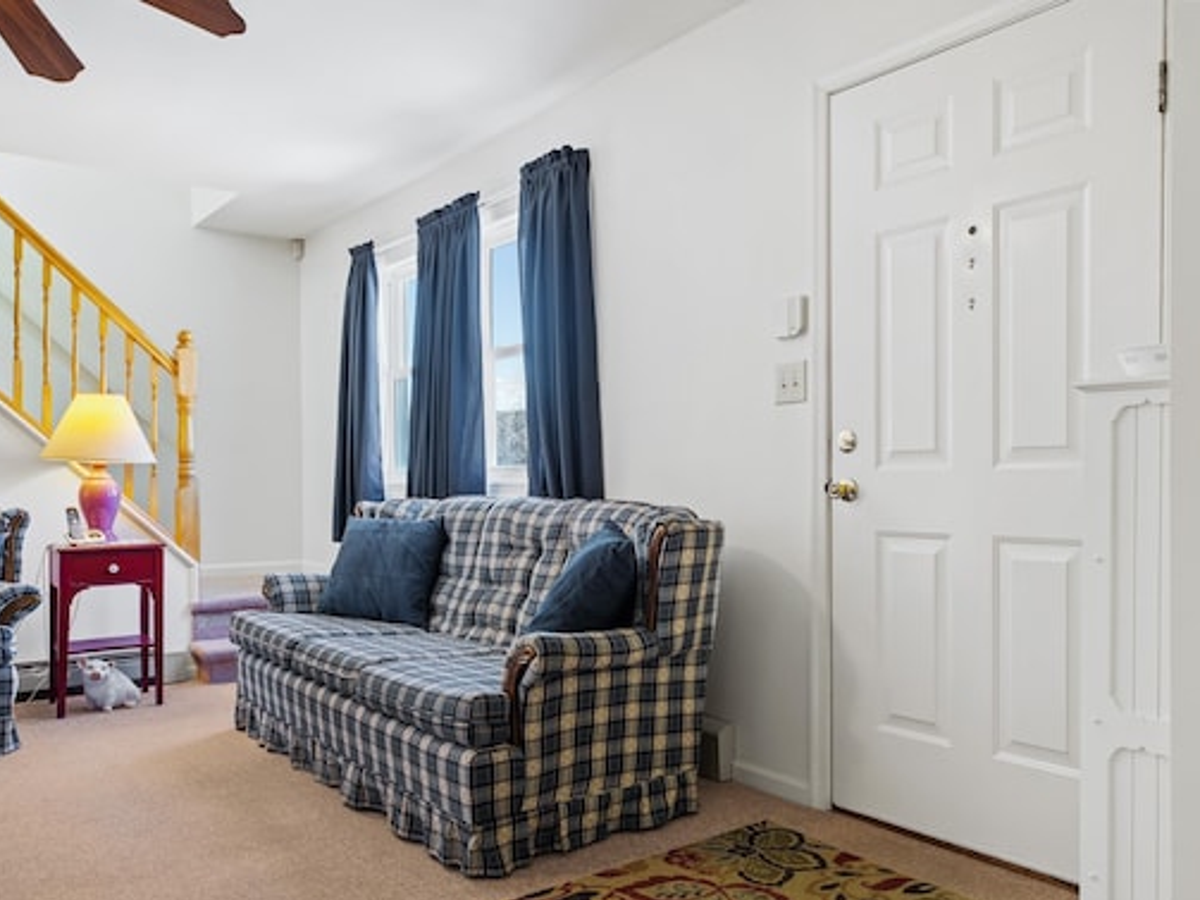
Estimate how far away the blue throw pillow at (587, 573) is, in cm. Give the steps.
Edges: (613, 522), (542, 633)
Real size ≈ 35.2 cm
Size in pixels = √((613 − 542)² + (633 − 522)²) = 132 px
Focal length ≈ 1010 px
Distance from the camera = focal length × real size / size in pixels = 1010 × 35.2 / 132 = 269.3 cm
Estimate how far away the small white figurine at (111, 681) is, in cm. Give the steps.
Edges: (83, 690), (140, 690)
Real size ≈ 24.6 cm
Size in pixels = 140 − 83 = 57 px
Distance from the camera = focal length × real size / size in pixels = 1010 × 24.6 / 57 = 435.9 cm
